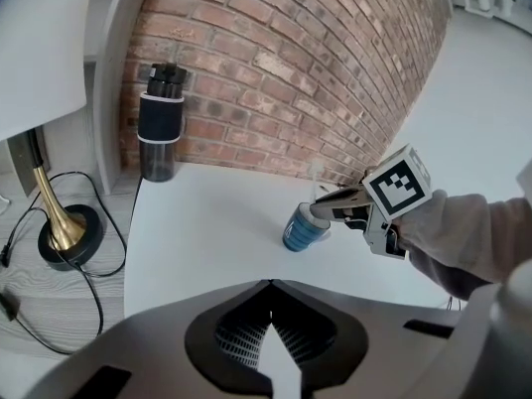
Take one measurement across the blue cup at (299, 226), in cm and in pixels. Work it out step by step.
Real size ≈ 6.9 cm
Edges: (290, 218), (315, 241)
Size in the image = √((315 - 290)² + (241 - 218)²) = 34 px
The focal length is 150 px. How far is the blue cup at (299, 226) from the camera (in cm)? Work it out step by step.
Distance from the camera = focal length · real size / size in the image = 150 · 6.9 / 34 = 30.4 cm
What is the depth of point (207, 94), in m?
0.317
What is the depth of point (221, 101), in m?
0.346
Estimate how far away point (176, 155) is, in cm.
38.9
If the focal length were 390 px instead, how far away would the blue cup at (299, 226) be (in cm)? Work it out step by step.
Distance from the camera = focal length · real size / size in the image = 390 · 6.9 / 34 = 79.1 cm
